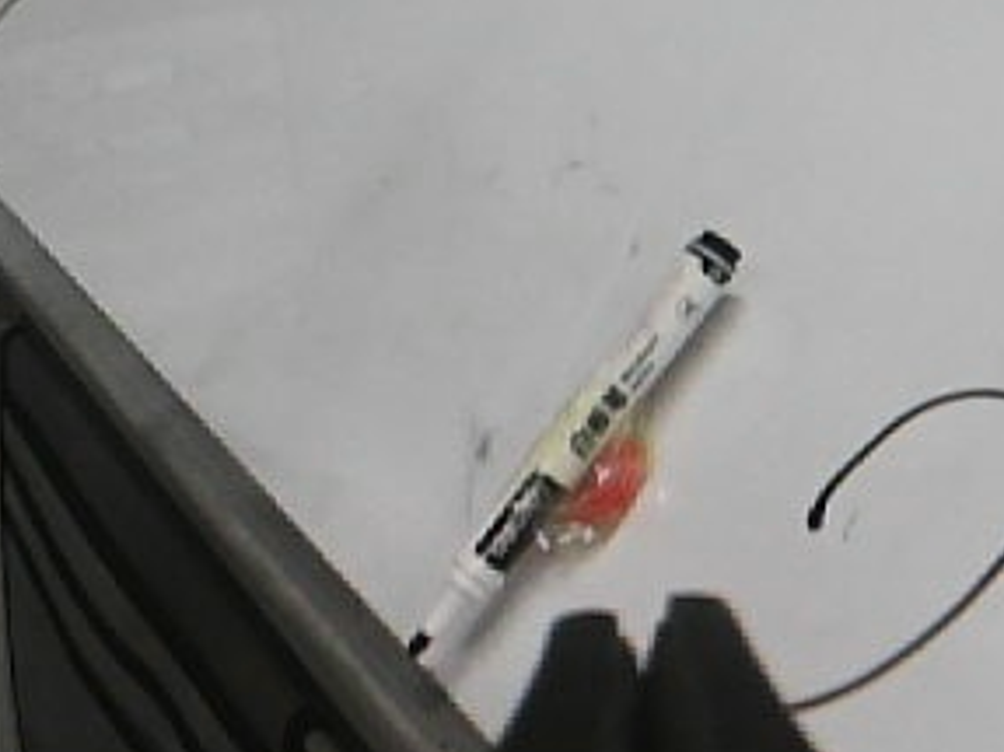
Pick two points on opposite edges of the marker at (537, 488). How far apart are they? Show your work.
Real size ≈ 13.5 cm
Edges: (411, 653), (727, 243)
Size in pixels = √((727 - 411)² + (653 - 243)²) = 518 px
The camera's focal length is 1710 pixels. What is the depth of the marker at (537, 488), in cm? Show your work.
Depth = focal length × real size / size in pixels = 1710 × 13.5 / 518 = 44.6 cm
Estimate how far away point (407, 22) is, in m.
0.656
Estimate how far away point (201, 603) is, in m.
0.705
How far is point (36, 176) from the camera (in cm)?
77.0
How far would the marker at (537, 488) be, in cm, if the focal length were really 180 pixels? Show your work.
Depth = focal length × real size / size in pixels = 180 × 13.5 / 518 = 4.7 cm
